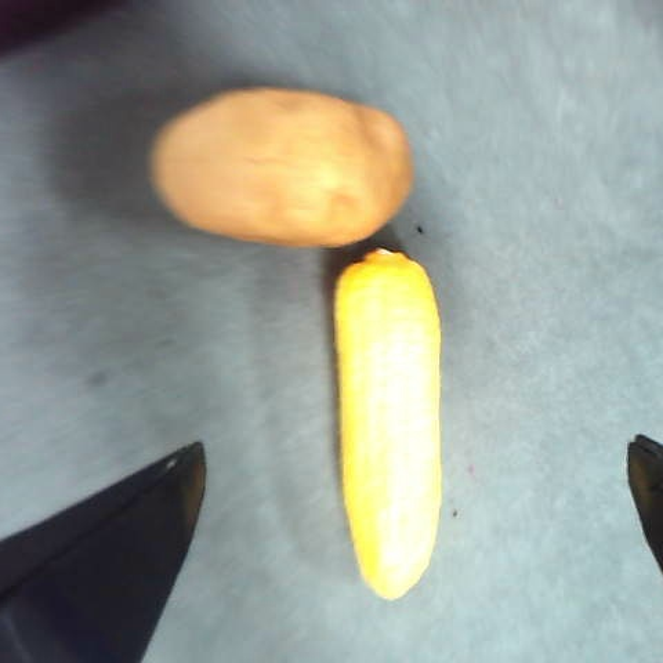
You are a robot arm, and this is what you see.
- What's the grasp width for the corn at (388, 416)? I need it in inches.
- 1.6 in
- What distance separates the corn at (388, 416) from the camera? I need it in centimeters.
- 23.9 cm
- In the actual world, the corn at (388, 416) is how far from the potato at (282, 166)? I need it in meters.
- 0.099 m
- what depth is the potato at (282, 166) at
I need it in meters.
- 0.220 m
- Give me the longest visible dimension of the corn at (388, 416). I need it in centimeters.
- 13.8 cm
